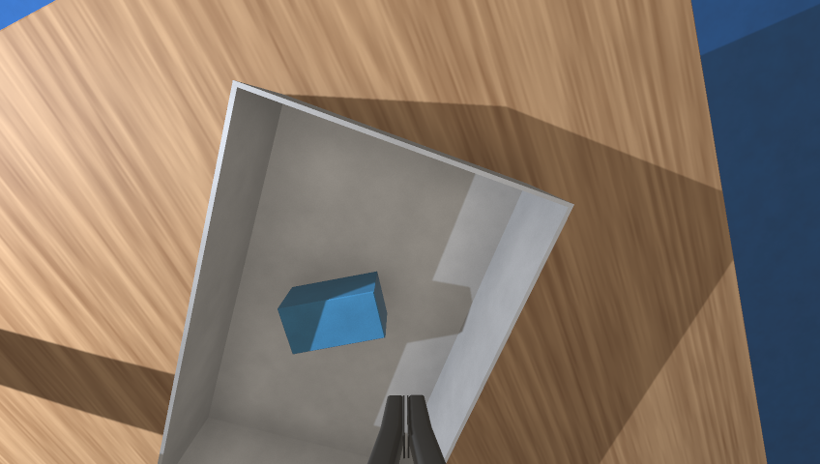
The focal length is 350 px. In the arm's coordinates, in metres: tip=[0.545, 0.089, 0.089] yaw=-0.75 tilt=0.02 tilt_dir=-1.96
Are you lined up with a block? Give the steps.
Block: pixel (334, 313)
Going straight down, the gripper lands at: (403, 269)
Gap right in the picture ≈ -0.052 m
Gap up in the picture ≈ -0.018 m
Picture right, in the arm's axes = (cos(yaw), sin(yaw)) = (cos(-0.75), sin(-0.75)) = (0.732, -0.682)
Picture up, in the arm's axes = (-sin(yaw), cos(yaw)) = (0.682, 0.732)
Move = gap right × picture right + gap up × picture up = -0.052 × (0.732, -0.682) + (-0.018) × (0.682, 0.732) = (-0.050, 0.022) m
Goal = tip + move = (0.545, 0.089) + (-0.050, 0.022) = (0.495, 0.111) m
Length of the move = √((-0.050)² + 0.022²) = 0.055 m
Lined up (within 0.02 m)? 0.055 ≥ 0.02, so no
